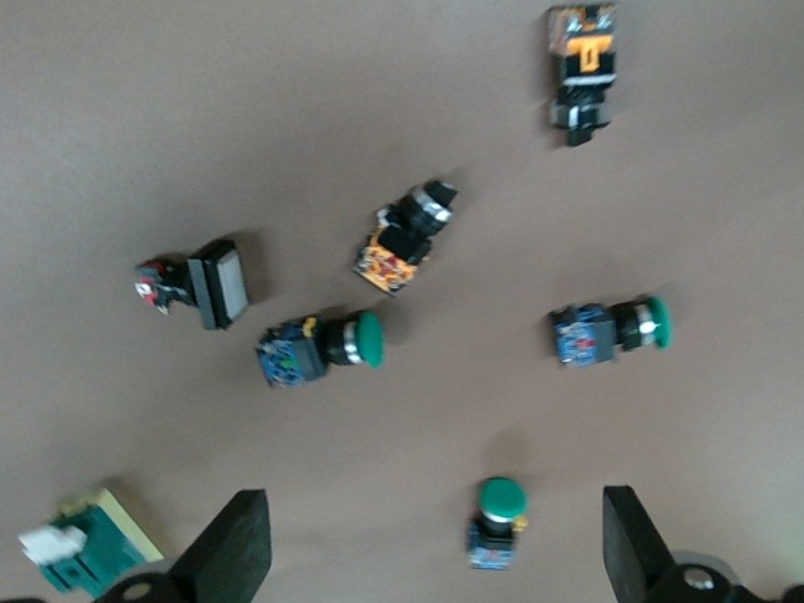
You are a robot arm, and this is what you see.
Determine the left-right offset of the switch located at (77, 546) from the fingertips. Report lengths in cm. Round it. 27 cm left.
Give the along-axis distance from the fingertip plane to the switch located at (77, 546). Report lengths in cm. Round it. 23 cm.
